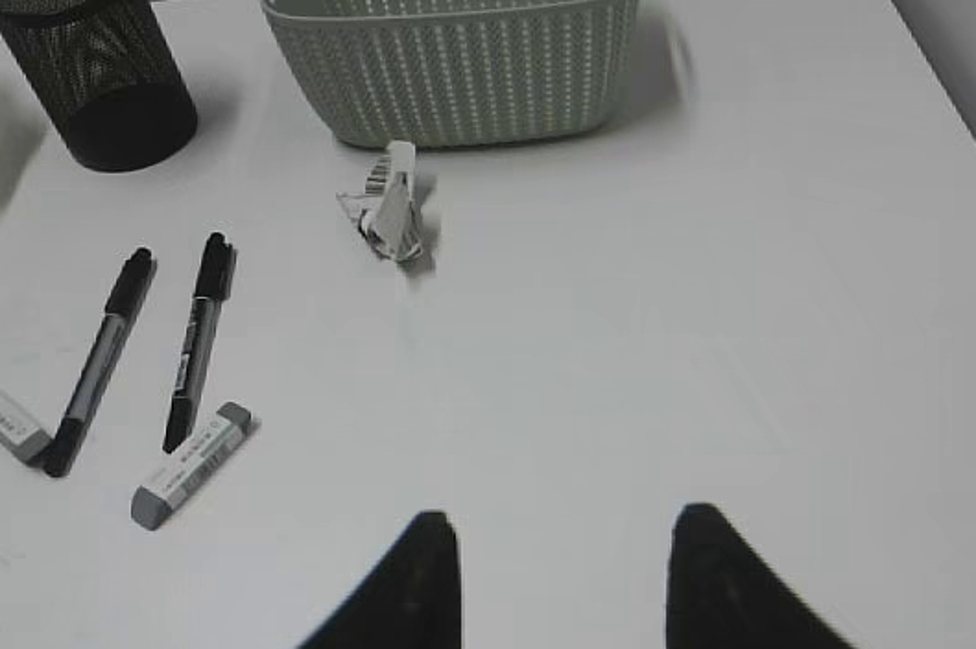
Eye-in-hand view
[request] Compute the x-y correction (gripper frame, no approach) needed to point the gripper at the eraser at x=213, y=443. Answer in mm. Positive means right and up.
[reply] (-149, -110)
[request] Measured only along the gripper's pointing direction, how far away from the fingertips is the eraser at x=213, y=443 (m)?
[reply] 0.254
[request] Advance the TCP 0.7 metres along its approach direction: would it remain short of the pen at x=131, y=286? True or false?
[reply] false
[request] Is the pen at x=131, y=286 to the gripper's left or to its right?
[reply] left
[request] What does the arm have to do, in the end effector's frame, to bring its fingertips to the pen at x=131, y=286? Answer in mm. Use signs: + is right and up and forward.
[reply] (-209, -66, 339)
